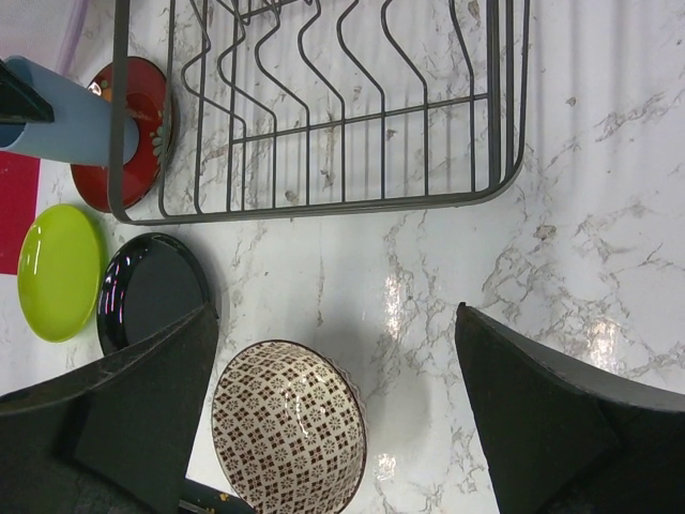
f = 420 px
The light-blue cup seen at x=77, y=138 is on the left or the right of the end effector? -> Left for the light-blue cup seen at x=77, y=138.
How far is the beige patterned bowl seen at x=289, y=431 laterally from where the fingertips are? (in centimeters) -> 2.8 cm to the left, roughly.
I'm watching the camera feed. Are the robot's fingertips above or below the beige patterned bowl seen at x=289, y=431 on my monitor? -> The robot's fingertips appear above the beige patterned bowl seen at x=289, y=431 in the 2D image.
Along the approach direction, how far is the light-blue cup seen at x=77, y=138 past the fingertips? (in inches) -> Approximately 9.2 in.
